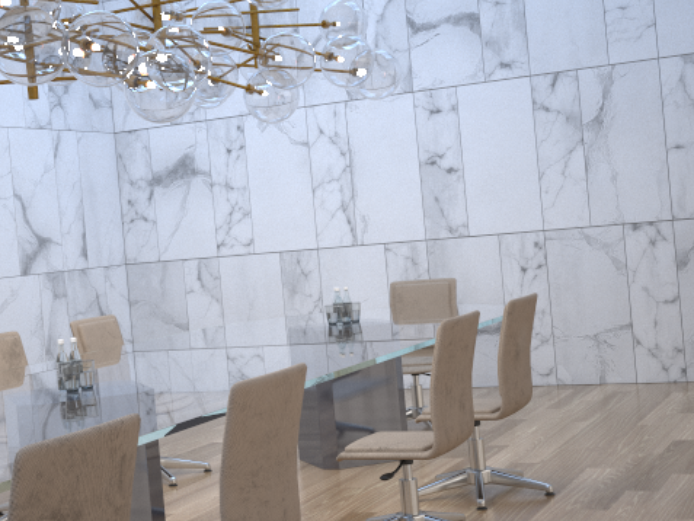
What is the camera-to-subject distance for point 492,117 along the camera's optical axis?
1065cm

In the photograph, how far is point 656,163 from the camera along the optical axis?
400 inches

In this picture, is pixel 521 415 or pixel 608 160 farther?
pixel 608 160

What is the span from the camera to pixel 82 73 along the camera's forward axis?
464 cm

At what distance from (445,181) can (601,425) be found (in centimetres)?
303

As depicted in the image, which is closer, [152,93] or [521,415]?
[152,93]

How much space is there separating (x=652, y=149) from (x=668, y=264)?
0.90 metres

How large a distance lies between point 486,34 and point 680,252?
233 cm

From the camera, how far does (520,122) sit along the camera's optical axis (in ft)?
34.7

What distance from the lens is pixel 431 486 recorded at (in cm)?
660

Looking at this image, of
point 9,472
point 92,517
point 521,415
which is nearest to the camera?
point 92,517

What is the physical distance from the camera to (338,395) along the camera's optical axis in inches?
300

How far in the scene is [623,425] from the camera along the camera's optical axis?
8.41 meters

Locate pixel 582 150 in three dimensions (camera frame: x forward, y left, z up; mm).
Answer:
(10385, -1857, 872)

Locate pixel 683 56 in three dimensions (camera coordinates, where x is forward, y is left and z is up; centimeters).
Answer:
(1005, -255, 156)

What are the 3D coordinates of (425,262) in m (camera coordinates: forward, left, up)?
(10.95, -0.65, -0.02)

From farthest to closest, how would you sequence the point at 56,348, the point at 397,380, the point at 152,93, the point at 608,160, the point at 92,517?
the point at 56,348
the point at 608,160
the point at 397,380
the point at 152,93
the point at 92,517

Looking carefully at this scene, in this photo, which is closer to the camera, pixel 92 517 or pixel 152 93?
pixel 92 517

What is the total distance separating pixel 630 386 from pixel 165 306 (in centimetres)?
430

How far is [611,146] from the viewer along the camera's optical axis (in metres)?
10.3

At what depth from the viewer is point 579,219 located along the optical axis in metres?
10.4

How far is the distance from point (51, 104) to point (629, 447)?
238 inches

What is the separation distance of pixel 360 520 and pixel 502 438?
220 centimetres
